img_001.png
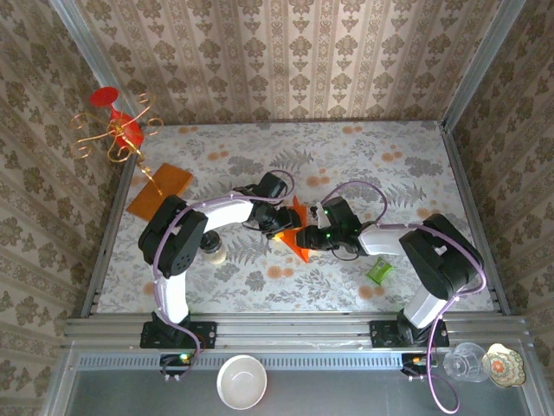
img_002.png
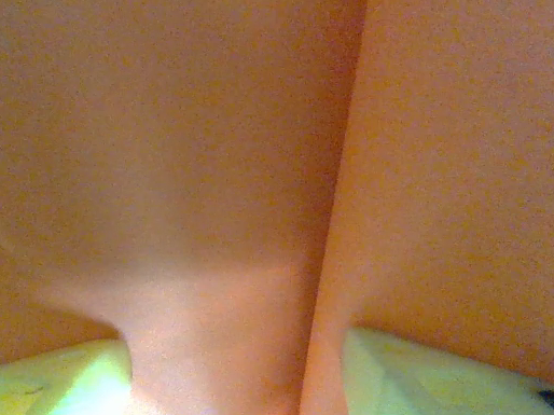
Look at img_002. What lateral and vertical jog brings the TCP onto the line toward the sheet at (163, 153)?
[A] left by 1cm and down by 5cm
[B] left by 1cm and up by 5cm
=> B
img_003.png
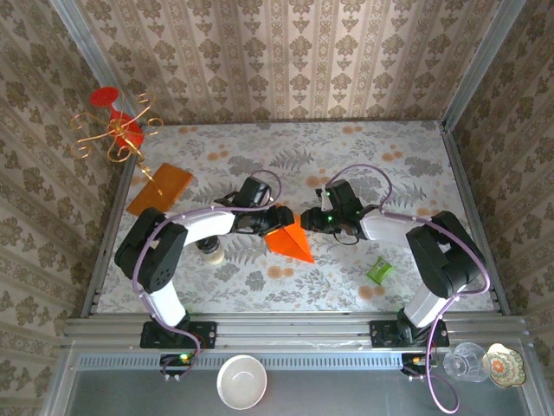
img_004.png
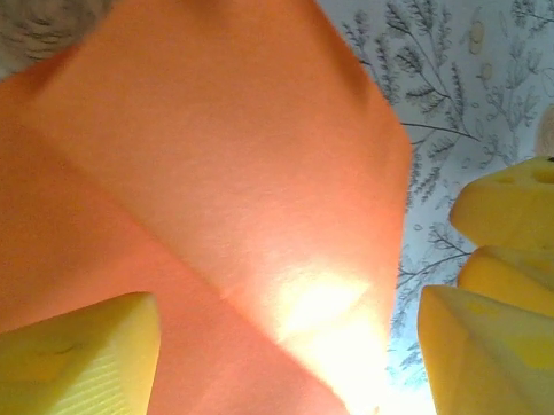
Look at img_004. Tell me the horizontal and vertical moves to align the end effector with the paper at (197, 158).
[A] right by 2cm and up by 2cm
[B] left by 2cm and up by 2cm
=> B
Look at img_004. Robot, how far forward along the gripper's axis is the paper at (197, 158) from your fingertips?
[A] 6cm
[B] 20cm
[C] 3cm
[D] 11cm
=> C
